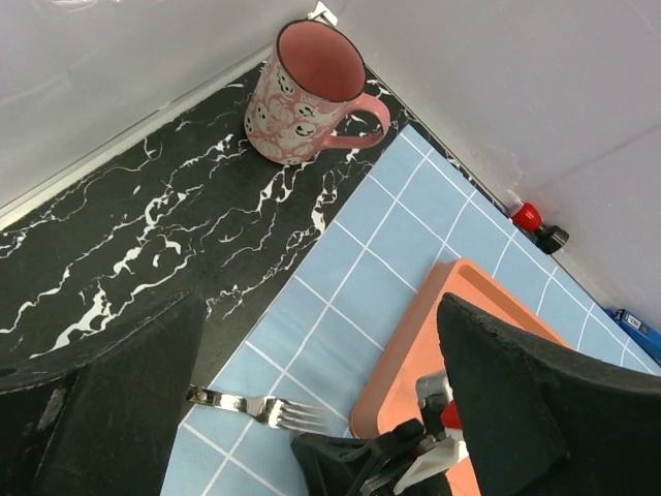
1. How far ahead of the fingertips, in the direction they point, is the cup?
28.0 cm
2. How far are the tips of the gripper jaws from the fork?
24.2 cm
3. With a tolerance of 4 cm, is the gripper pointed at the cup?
no
